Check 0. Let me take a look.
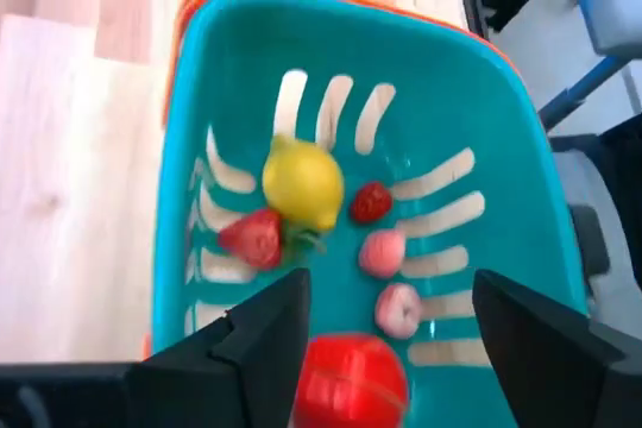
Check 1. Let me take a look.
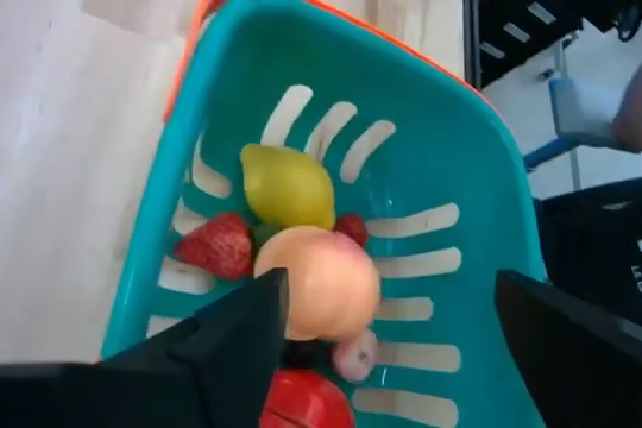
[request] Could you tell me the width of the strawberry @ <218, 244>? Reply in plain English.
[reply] It's about 31 millimeters across.
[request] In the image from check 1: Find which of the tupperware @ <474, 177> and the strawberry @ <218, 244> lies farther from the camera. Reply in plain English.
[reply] Farther: the tupperware
